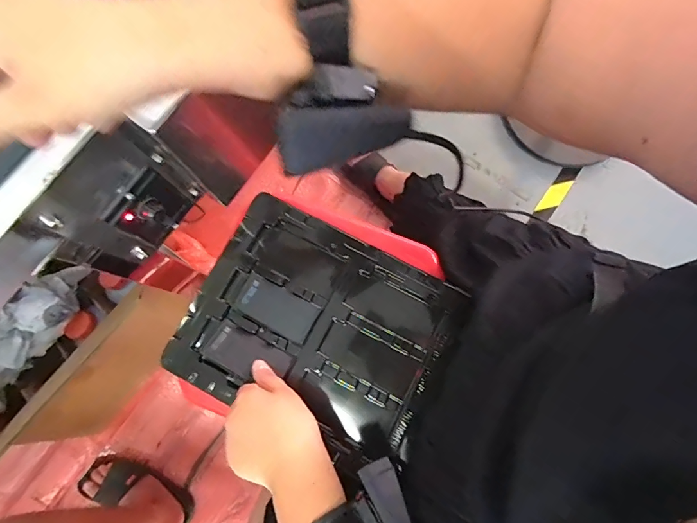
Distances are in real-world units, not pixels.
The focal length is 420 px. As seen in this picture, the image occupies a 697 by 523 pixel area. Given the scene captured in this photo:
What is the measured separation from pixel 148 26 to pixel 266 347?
1.072 feet

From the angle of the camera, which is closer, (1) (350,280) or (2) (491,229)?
(1) (350,280)

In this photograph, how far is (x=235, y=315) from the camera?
44.8 centimetres

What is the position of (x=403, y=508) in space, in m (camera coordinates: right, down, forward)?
(0.042, 0.189, 0.318)

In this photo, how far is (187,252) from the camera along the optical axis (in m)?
0.963

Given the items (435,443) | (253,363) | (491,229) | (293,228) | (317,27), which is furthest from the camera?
(491,229)

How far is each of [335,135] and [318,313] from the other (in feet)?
0.898

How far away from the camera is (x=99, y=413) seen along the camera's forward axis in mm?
813

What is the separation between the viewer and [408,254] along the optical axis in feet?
1.805

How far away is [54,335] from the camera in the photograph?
2.367ft

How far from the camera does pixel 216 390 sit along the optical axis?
44.7 cm

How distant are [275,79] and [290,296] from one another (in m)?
0.282

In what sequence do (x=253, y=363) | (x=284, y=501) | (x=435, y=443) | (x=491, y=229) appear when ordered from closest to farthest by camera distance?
(x=284, y=501), (x=435, y=443), (x=253, y=363), (x=491, y=229)

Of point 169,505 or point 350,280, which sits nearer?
point 350,280

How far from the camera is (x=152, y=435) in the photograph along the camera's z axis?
96.1 cm

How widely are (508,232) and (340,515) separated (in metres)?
0.360

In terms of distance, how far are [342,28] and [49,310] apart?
73.1 centimetres

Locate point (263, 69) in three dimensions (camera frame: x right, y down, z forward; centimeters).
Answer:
(-4.1, -9.2, 20.0)

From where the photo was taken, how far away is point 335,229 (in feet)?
1.534

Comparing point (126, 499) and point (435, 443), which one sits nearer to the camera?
point (435, 443)

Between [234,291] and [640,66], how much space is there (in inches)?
15.32

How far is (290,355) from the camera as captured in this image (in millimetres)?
444

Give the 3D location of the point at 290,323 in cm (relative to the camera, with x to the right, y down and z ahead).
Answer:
(-6.3, 6.7, 45.0)
